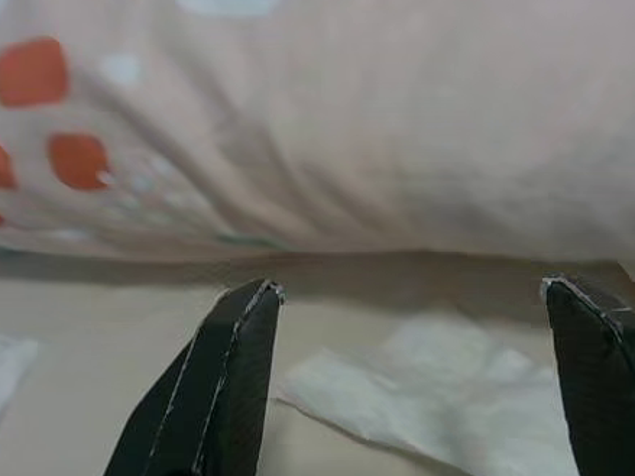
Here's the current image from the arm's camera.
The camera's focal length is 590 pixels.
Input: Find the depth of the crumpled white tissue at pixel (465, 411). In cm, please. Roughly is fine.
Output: 20
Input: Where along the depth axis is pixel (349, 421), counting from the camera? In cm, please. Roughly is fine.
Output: 21
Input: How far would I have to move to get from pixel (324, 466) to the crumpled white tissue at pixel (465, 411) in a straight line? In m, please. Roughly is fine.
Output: 0.06
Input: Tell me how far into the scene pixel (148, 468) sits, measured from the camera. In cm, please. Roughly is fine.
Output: 7
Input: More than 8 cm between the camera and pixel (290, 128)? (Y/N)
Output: Y
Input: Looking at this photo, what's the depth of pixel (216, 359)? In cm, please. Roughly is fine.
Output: 8
